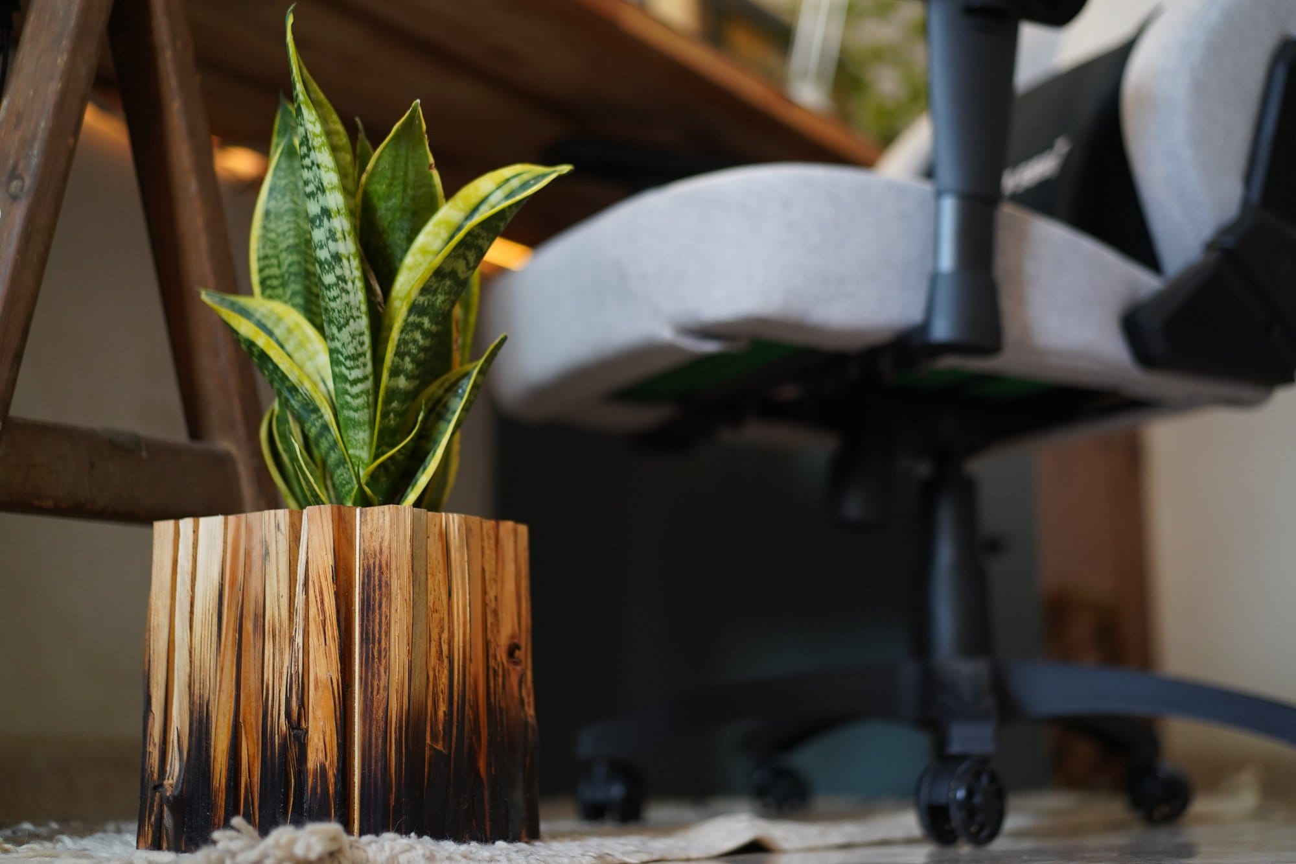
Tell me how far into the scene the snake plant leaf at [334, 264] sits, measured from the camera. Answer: About 0.900 metres.
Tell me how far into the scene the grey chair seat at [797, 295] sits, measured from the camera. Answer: About 1.067 metres.
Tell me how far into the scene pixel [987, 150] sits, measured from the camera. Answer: About 1.113 metres.
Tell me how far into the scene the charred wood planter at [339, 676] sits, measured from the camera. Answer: About 0.881 metres.
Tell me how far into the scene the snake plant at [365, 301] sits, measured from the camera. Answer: About 0.906 metres.
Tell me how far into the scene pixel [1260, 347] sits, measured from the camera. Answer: About 1.208 metres.
